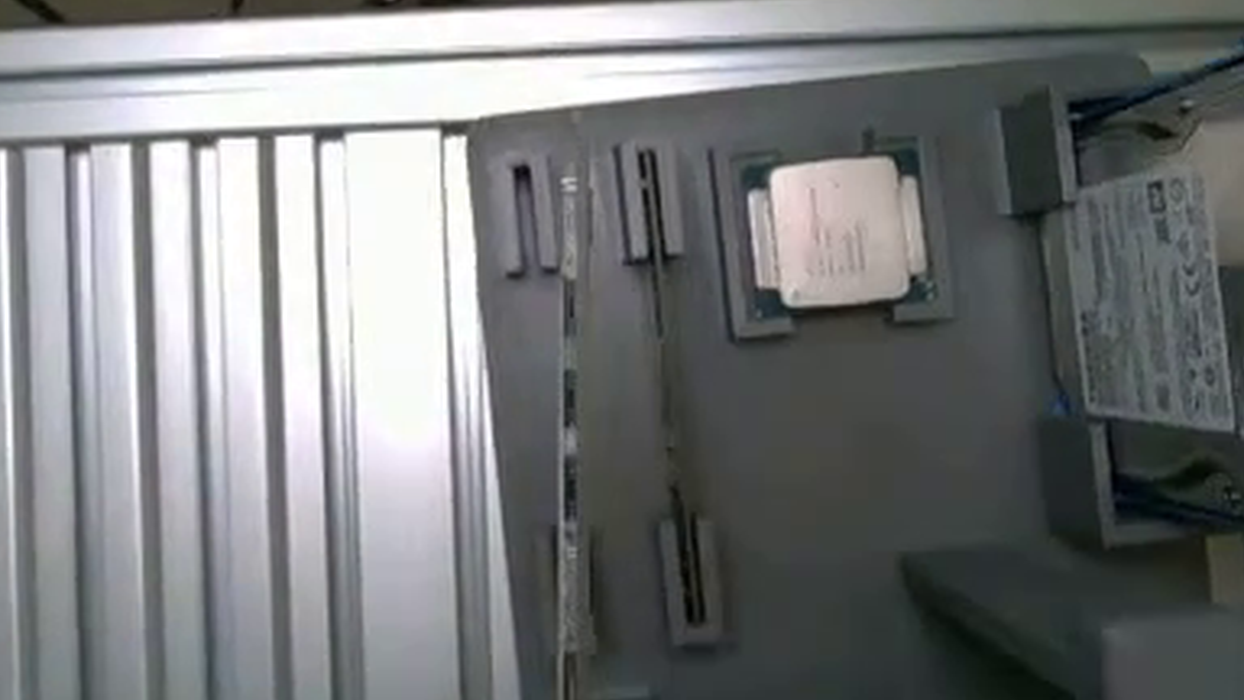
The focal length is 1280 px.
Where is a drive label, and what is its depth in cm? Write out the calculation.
Pixel: (1190, 293)
Edge pixels: (1130, 177), (1160, 425)
Size in pixels = √((1160 − 1130)² + (425 − 177)²) = 250 px
Physical size ≈ 6.2 cm
Distance from the camera = focal length × physical size / size in pixels = 1280 × 6.2 / 250 = 31.7 cm
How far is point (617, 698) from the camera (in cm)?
37.7
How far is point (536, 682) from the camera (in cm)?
38.1
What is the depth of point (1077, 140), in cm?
34.9
